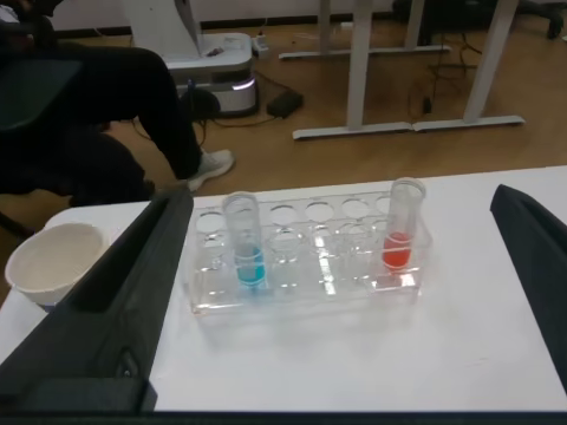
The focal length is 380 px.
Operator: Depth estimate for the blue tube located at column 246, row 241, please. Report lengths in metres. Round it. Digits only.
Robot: 0.33
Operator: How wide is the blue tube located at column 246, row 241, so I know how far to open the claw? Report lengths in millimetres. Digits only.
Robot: 28
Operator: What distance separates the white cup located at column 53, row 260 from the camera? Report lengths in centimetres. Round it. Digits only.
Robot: 33
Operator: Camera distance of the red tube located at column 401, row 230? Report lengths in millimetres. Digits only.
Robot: 353
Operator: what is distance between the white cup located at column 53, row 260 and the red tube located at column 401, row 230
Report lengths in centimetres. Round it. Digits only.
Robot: 31
